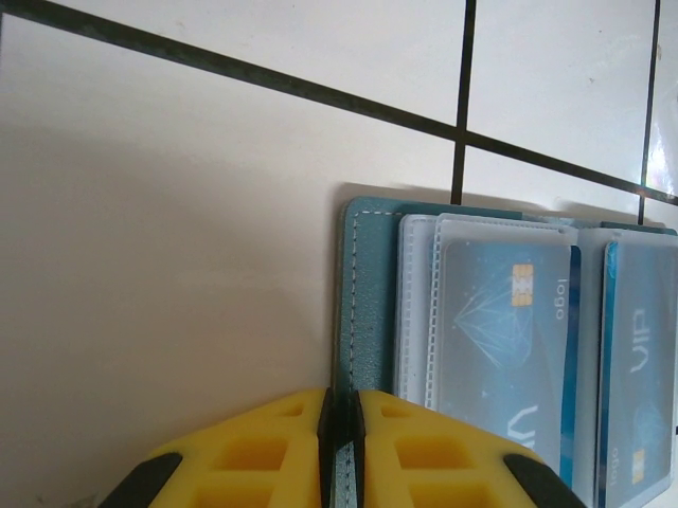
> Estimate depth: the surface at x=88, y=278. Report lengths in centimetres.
Estimated at 7.1 centimetres.
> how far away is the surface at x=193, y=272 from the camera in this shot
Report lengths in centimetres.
7.9 centimetres from the camera.
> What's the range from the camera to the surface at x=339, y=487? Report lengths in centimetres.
Somewhere near 9.1 centimetres.
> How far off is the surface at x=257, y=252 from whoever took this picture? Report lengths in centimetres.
Maybe 8.5 centimetres.
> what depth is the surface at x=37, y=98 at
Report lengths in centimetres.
It's 6.6 centimetres away.
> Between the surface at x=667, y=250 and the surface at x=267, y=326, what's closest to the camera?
It looks like the surface at x=267, y=326 is nearer.
